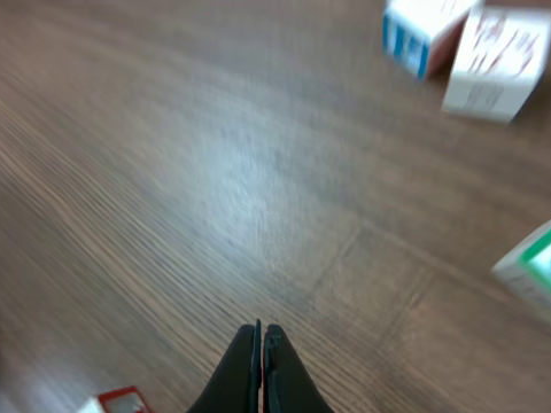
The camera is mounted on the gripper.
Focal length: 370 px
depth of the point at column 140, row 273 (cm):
20.2
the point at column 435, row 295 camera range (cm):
16.4
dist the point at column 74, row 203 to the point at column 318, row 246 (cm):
15.5
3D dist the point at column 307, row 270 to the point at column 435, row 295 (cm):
5.7
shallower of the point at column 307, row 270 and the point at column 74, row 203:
point at column 307, row 270
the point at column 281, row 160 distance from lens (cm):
20.0
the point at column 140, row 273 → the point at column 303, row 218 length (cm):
9.4
